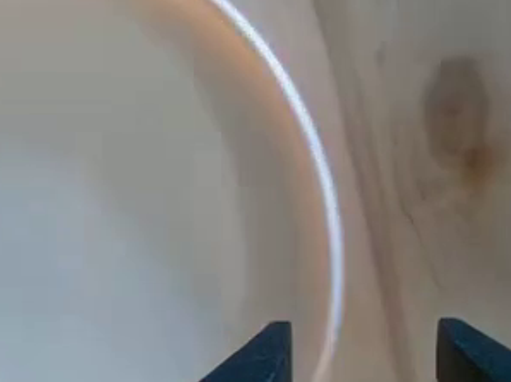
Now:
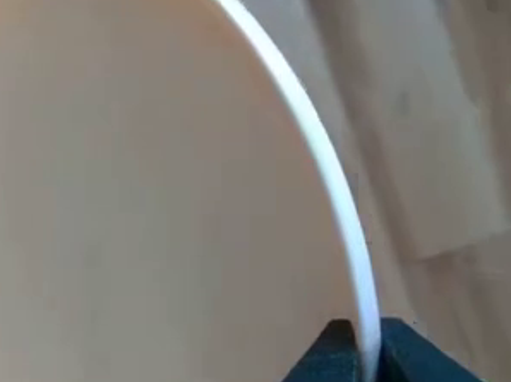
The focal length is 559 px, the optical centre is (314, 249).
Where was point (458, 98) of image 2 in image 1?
out of view
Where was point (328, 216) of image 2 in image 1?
moved
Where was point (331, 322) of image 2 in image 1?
on the gripper
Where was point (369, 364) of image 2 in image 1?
on the gripper
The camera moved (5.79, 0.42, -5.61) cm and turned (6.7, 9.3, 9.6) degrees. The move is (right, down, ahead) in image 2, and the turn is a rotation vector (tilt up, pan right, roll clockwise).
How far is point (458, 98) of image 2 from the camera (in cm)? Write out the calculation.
Match in image 1: out of view, so can't triangulate
Estimated depth ≈ 20.3 cm
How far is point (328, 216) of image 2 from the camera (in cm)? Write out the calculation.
Match in image 1: it moved, so can't triangulate
Estimated depth ≈ 9.5 cm
